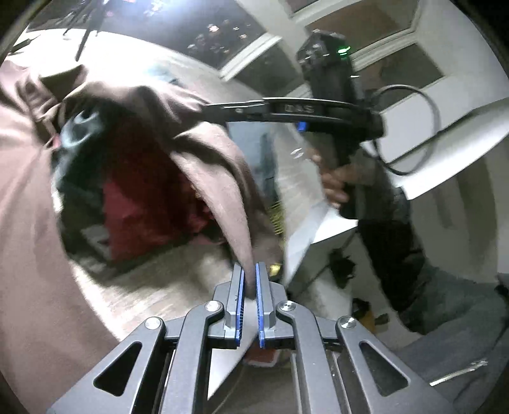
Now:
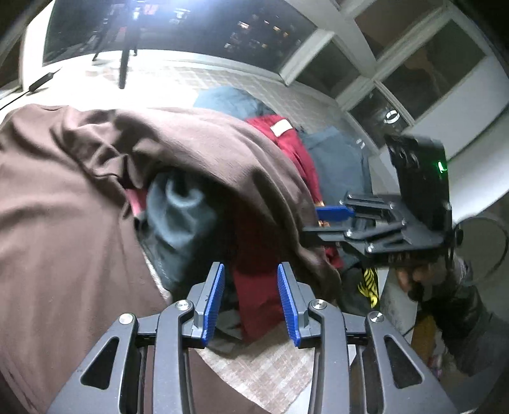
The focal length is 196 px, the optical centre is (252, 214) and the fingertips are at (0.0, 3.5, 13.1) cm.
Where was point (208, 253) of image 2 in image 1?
[93, 152]
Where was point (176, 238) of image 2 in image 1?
[72, 144]
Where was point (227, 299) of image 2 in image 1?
[97, 209]
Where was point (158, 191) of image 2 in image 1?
[73, 120]
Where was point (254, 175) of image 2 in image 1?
[141, 91]
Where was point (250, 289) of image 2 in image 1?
[118, 198]
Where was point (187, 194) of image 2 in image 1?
[89, 116]
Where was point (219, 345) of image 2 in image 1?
[91, 265]
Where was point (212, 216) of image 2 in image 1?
[99, 126]
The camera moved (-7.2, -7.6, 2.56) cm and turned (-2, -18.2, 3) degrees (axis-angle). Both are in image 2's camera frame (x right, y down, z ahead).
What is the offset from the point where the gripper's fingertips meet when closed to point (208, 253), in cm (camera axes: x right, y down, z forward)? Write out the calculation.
Match in image 1: (93, 152)
Lens distortion: too large to triangulate
Estimated depth ≈ 13.9 cm
Right of the camera = (x - centre x) * depth / focal length = (208 - 252) * 13.9 / 196 = -3.1 cm
Down from the camera = (y - centre y) * depth / focal length = (253 - 214) * 13.9 / 196 = 2.8 cm
From the fingertips = (right, down, depth) - fingertips = (-3.1, 2.8, 13.9) - (0.0, 3.5, 13.1) = (-3.1, -0.7, 0.8) cm
Between the fingers? maybe
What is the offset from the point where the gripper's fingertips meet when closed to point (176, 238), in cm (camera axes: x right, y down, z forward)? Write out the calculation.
Match in image 1: (72, 144)
Lens distortion: too large to triangulate
Estimated depth ≈ 12.8 cm
Right of the camera ≈ -5.3 cm
Down from the camera ≈ 1.7 cm
From the fingertips = (right, down, depth) - fingertips = (-5.3, 1.7, 12.8) - (0.0, 3.5, 13.1) = (-5.3, -1.8, -0.3) cm
Between the fingers? no
